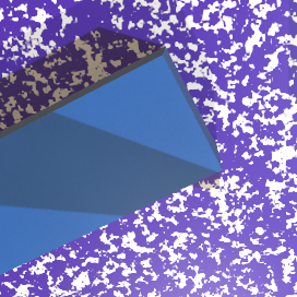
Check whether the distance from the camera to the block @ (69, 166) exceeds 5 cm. Yep
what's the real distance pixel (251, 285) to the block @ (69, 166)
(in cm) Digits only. 8.1
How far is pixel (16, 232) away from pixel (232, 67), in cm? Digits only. 8.1
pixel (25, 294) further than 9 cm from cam Yep
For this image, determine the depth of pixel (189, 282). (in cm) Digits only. 16.5
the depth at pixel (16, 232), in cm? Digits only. 13.9
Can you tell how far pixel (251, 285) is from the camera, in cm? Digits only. 16.4
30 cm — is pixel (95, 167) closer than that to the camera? Yep
